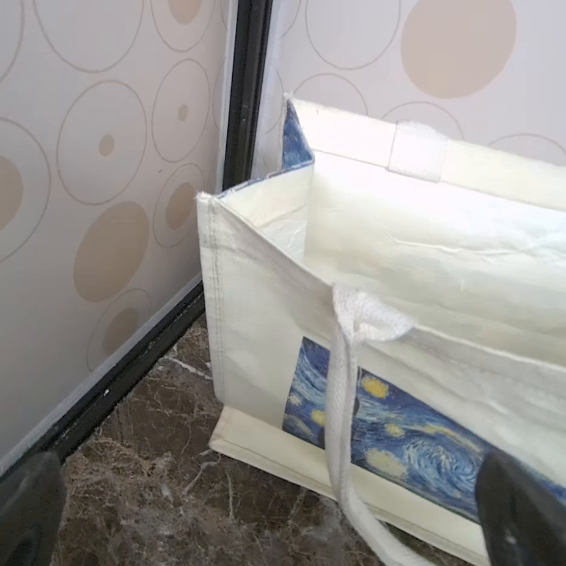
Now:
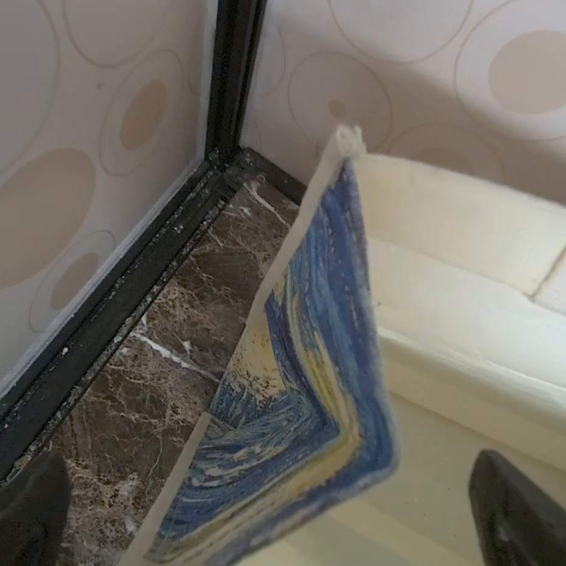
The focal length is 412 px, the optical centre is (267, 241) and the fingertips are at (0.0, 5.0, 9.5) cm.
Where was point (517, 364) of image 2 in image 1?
[407, 228]
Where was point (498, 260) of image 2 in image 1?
[366, 147]
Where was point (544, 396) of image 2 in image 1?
[437, 261]
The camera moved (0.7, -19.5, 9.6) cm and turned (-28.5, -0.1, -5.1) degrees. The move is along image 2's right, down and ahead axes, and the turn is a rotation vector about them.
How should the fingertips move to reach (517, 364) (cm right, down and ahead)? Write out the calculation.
Same point in image 1: (407, 228)
Lens distortion: small
With the camera's turn undone = (407, 228) rotated by (28.5, 0.1, 5.1) degrees = (439, 16)
Parallax in y = 16 - 364 = -348 px
Pixels from centre = 16 - 241 = -225 px
Depth = (focal length * move down - pixels from centre * move ahead) / parallax = (412 * (-19.5) - (-225) * 9.6) / (-348) = (-8034 - (-2160)) / (-348) = -5874 / (-348) = 16.9 cm
Right of the camera ≈ 10.3 cm
Down from the camera ≈ 4.7 cm
From the fingertips = (right, down, depth) - fingertips = (10.3, 4.7, 16.9) - (0.0, 5.0, 9.5) = (10.3, -0.3, 7.4) cm
Between the fingers? no
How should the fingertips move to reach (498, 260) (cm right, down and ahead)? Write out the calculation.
Same point in image 1: (366, 147)
Lens distortion: small
With the camera's turn undone = (366, 147) rotated by (28.5, 0.1, 5.1) degrees = (417, -107)
Parallax in y = -107 - 260 = -367 px
Pixels from centre = -107 - 241 = -348 px
Depth = (focal length * move down - pixels from centre * move ahead) / parallax = (412 * (-19.5) - (-348) * 9.6) / (-367) = (-8034 - (-3340.8)) / (-367) = -4693.2 / (-367) = 12.8 cm
Right of the camera = (x - centre x) * depth / focal length = (498 - 267) * 12.8 / 412 = 7.2 cm
Down from the camera = (y - centre y) * depth / focal length = (260 - 241) * 12.8 / 412 = 0.6 cm
From the fingertips = (right, down, depth) - fingertips = (7.2, 0.6, 12.8) - (0.0, 5.0, 9.5) = (7.2, -4.4, 3.3) cm
Between the fingers? no
